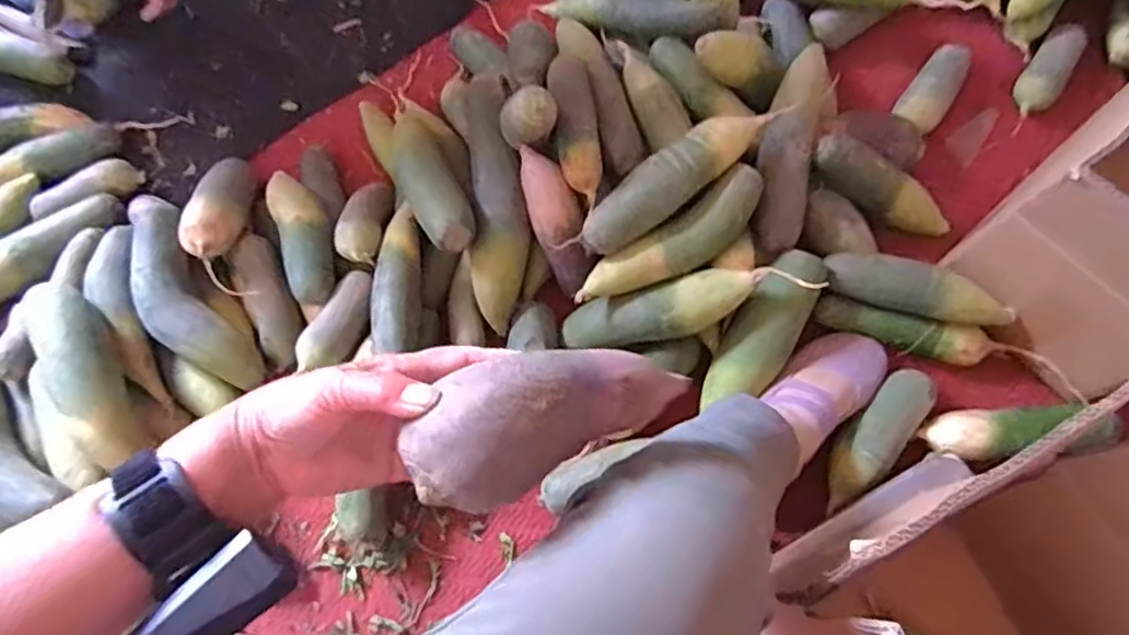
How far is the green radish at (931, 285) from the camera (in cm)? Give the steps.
Endpoints: (825, 266), (1012, 310)
Physical size ≈ 20.2 cm
Apparent size = √((1012 - 825)² + (310 - 266)²) = 192 px
Focal length ≈ 700 px
Distance = focal length · physical size / apparent size = 700 · 20.2 / 192 = 73.6 cm
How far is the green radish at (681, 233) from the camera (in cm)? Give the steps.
Endpoints: (576, 302), (759, 172)
Physical size ≈ 22.9 cm
Apparent size = √((759 - 576)² + (302 - 172)²) = 224 px
Distance = focal length · physical size / apparent size = 700 · 22.9 / 224 = 71.6 cm
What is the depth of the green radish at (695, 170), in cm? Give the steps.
Endpoints: (606, 255), (791, 105)
Physical size ≈ 24.0 cm
Apparent size = √((791 - 606)² + (255 - 105)²) = 238 px
Distance = focal length · physical size / apparent size = 700 · 24.0 / 238 = 70.6 cm
